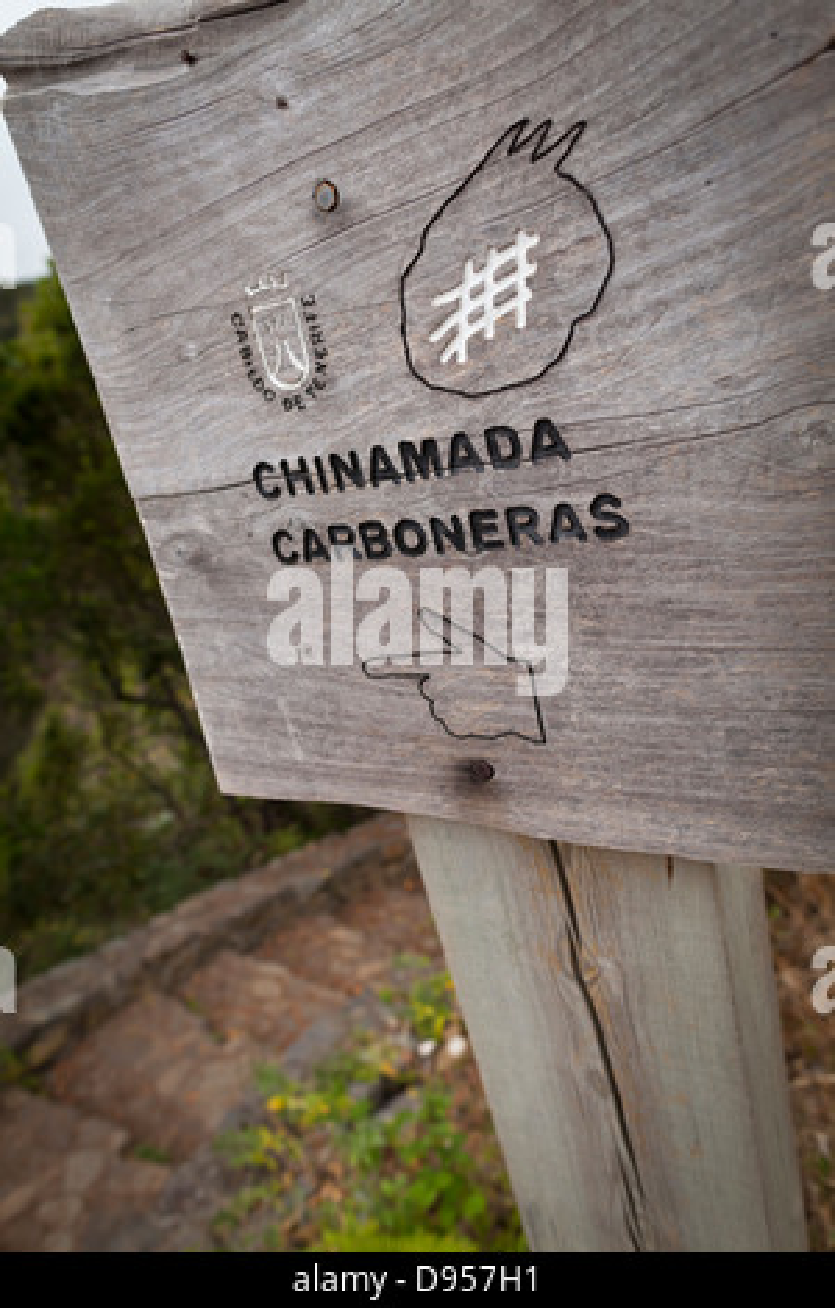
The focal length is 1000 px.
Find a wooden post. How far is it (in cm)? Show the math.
Pixel: (619, 1042)
Edge pixels: (507, 836), (736, 1248)
Size in the image = sqrt((736 - 507)^2 + (1248 - 836)^2) = 471 px
Actual size: about 24.0 cm
Depth = focal length * actual size / size in the image = 1000 * 24.0 / 471 = 51.0 cm
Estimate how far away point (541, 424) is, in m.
0.375
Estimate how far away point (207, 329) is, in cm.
43.0
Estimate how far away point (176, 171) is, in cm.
41.3
